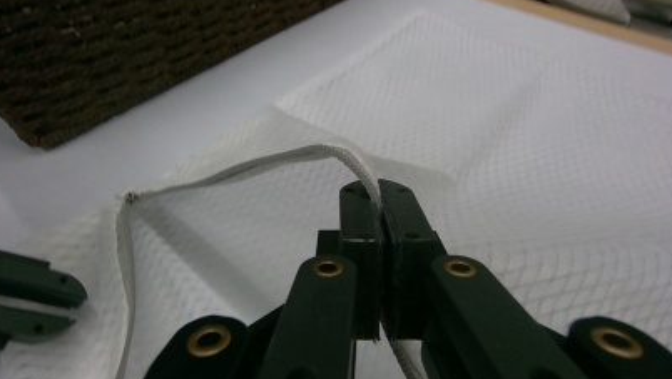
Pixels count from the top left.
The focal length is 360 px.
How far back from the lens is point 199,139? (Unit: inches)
9.4 in
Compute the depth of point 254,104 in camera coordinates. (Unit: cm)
26.1 cm
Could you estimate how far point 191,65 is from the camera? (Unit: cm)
27.5 cm
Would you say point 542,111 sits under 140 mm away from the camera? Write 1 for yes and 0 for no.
0
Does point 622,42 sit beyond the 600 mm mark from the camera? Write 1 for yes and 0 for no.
0
